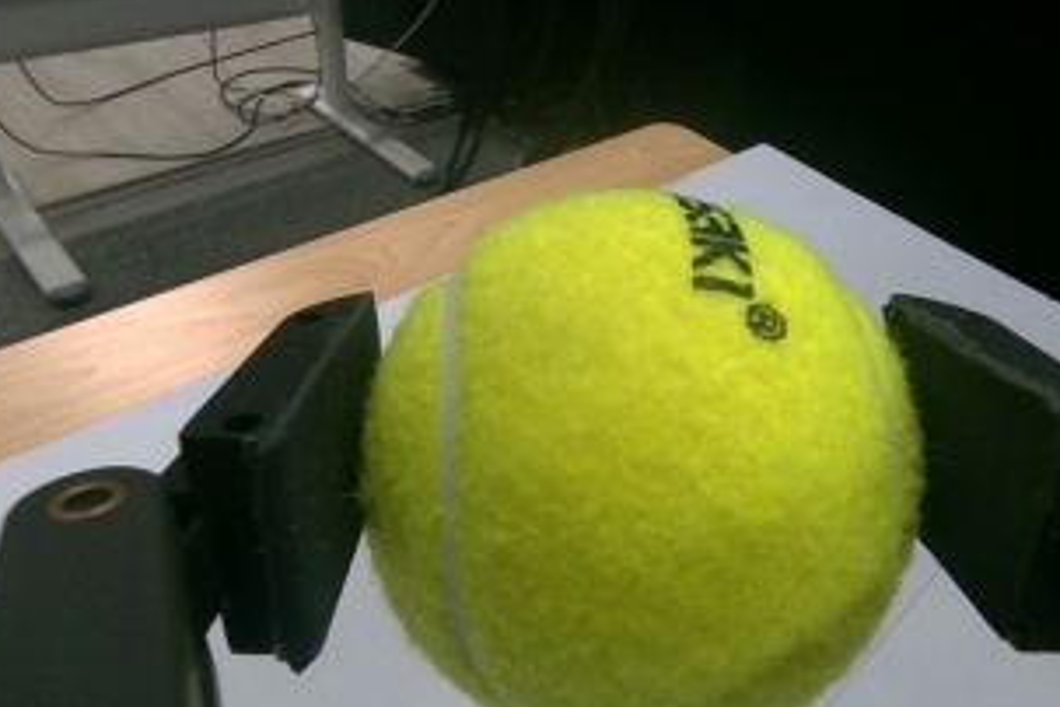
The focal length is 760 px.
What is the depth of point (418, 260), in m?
0.491
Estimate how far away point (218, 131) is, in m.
1.867
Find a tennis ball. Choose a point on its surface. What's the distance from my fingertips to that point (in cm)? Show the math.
Where the fingertips would meet: at (614, 380), depth: about 10.8 cm
Tennis ball: at (638, 495), depth: about 7.5 cm
Forward = object depth - fingertip depth = 7.5 - 10.8 = -3.3 cm
Right of the fingertips: about 0.1 cm
Down from the fingertips: about 1.3 cm
Distance = sqrt(forward^2 + right^2 + down^2) = sqrt((-3.3)^2 + 0.1^2 + 1.3^2) = 3.5 cm
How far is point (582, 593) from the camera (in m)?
0.077
